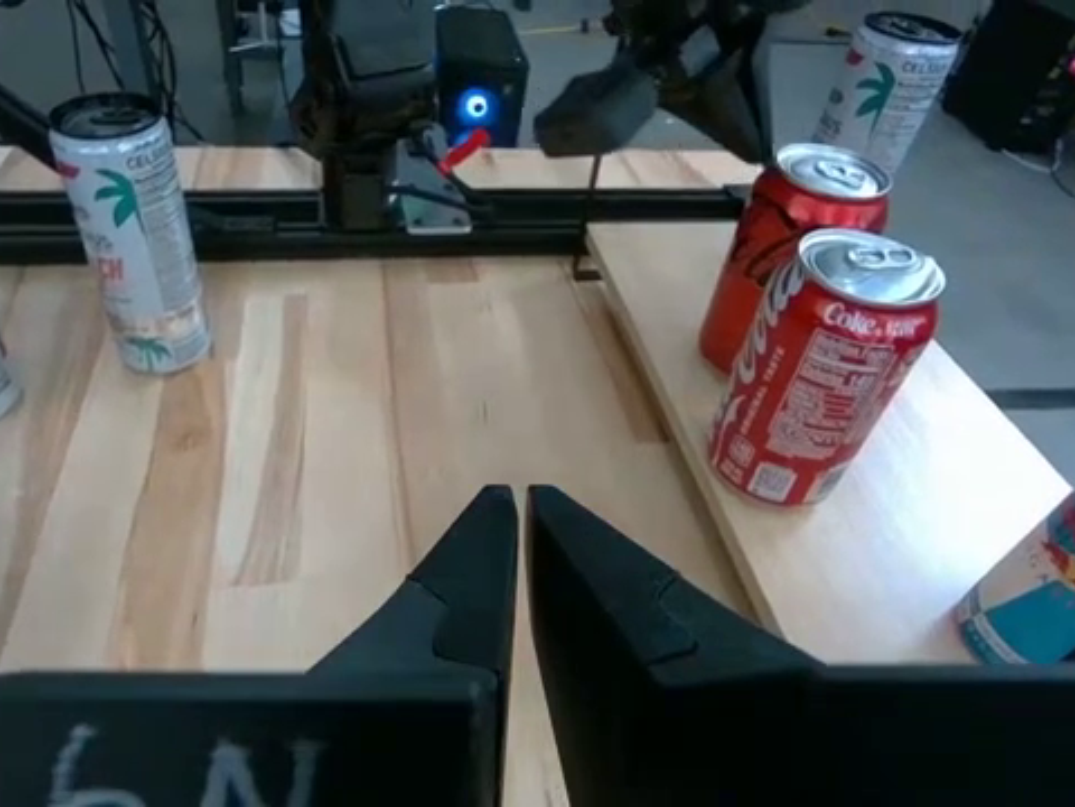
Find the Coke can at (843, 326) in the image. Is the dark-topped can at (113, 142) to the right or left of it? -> left
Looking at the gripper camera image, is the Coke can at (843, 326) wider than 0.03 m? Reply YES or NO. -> YES
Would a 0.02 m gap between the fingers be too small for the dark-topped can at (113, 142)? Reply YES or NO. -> YES
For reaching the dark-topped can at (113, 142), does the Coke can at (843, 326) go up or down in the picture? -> up
